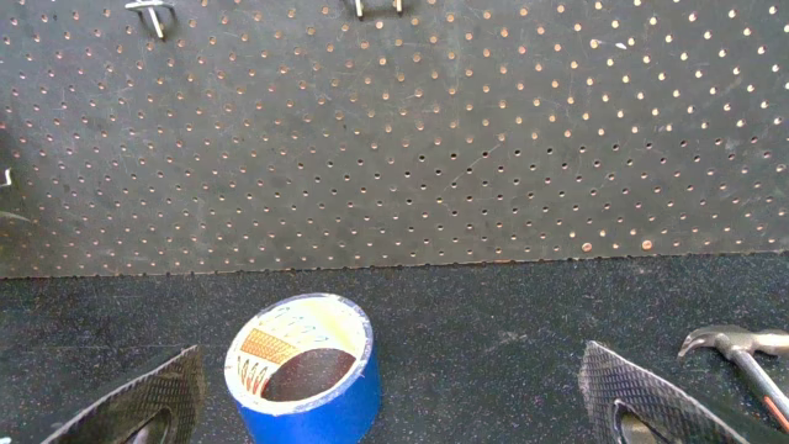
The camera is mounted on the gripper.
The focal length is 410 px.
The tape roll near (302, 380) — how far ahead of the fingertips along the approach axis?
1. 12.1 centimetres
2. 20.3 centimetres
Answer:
1. 12.1 centimetres
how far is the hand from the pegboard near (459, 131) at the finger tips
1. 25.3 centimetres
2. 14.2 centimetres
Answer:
1. 25.3 centimetres
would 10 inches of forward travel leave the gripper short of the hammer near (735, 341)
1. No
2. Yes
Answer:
1. No
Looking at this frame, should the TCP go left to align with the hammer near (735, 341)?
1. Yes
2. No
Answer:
2. No
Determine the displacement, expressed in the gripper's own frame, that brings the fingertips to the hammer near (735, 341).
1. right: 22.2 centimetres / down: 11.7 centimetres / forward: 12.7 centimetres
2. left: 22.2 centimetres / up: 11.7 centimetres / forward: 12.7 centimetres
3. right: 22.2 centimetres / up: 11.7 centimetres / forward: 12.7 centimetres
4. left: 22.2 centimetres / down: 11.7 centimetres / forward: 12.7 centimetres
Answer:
1. right: 22.2 centimetres / down: 11.7 centimetres / forward: 12.7 centimetres
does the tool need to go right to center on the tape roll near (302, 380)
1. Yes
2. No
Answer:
2. No
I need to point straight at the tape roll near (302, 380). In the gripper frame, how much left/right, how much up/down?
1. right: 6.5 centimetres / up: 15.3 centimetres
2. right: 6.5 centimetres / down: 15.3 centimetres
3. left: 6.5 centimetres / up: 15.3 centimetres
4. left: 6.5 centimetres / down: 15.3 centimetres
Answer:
4. left: 6.5 centimetres / down: 15.3 centimetres
